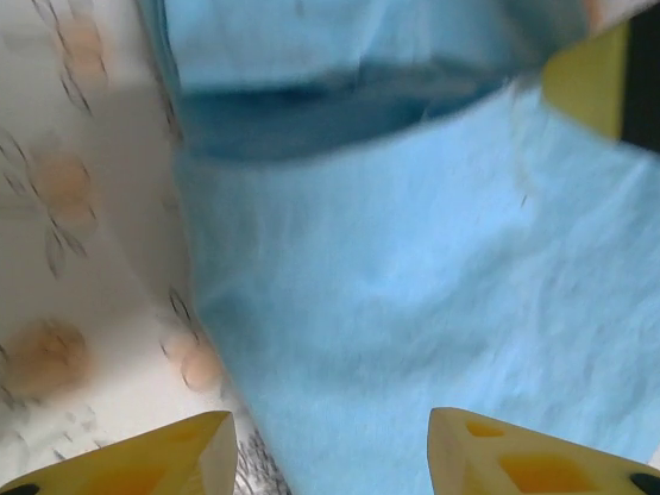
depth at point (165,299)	12.4 centimeters
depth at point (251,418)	13.5 centimeters
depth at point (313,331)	12.9 centimeters
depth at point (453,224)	15.4 centimeters
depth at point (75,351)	11.2 centimeters
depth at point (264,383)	12.3 centimeters
